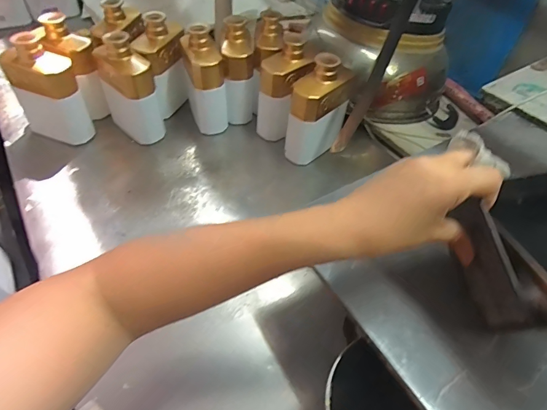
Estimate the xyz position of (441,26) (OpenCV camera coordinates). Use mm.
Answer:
(307, -326, 670)

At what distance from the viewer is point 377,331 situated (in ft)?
1.032

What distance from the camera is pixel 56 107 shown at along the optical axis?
0.531m

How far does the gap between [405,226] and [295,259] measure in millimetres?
84

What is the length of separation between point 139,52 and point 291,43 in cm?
23.2

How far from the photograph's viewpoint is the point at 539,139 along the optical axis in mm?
492

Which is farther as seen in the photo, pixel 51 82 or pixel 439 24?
pixel 439 24

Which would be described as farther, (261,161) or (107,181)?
(261,161)

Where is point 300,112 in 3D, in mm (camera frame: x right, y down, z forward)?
(40, -140, 552)

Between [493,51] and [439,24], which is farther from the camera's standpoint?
[493,51]

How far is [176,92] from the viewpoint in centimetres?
67.0

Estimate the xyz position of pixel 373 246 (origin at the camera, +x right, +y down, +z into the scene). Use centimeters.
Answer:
(7.5, 3.1, 27.4)

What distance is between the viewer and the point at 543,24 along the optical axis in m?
0.669

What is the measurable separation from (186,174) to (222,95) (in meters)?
0.145

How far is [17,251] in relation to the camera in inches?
25.75

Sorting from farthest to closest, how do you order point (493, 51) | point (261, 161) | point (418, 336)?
point (493, 51)
point (261, 161)
point (418, 336)

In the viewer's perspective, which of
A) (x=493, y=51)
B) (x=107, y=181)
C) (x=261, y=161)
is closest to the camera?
(x=107, y=181)

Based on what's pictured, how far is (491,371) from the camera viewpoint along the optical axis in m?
0.295

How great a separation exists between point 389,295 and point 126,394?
0.288 m

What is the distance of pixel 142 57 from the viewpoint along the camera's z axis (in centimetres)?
56.2

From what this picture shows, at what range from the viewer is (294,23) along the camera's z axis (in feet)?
3.093

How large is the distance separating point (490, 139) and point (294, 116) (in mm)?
276
